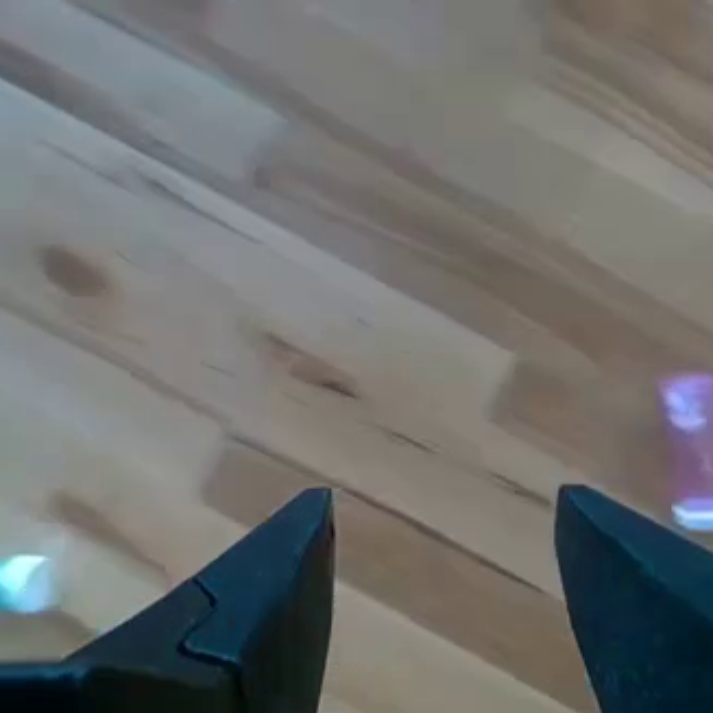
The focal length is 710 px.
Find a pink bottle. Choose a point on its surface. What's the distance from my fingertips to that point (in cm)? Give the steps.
Where the fingertips would meet: pixel (457, 513), depth ~ 10.9 cm
Pink bottle: pixel (707, 509), depth ~ 31.4 cm
Ahead = object depth - fingertip depth = 31.4 - 10.9 = 20.5 cm
Right of the fingertips ~ 13.1 cm
Down from the fingertips ~ 3.3 cm
Straight-line distance = sqrt(ahead**2 + right**2 + down**2) = sqrt(20.5**2 + 13.1**2 + 3.3**2) = 24.6 cm
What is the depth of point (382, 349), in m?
0.321
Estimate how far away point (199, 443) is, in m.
0.335
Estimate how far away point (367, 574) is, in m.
0.334
